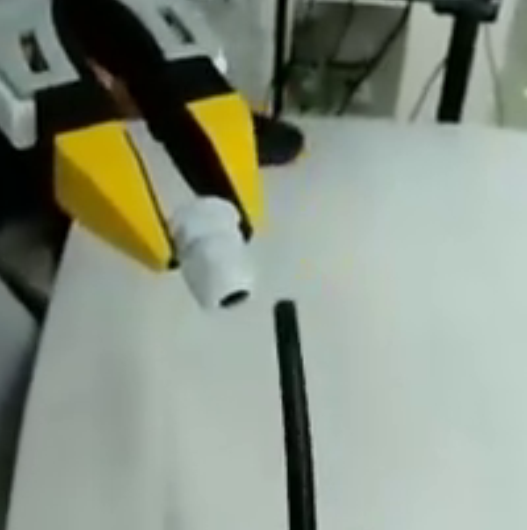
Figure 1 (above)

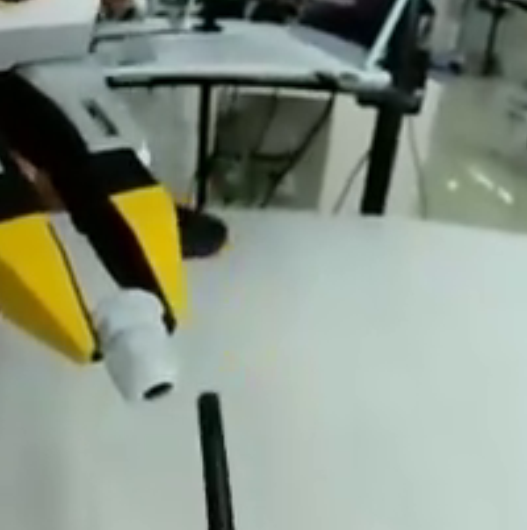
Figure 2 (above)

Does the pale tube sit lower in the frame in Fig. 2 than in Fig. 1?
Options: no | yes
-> yes
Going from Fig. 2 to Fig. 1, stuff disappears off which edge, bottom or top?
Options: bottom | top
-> top
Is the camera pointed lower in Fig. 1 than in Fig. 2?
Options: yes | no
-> yes
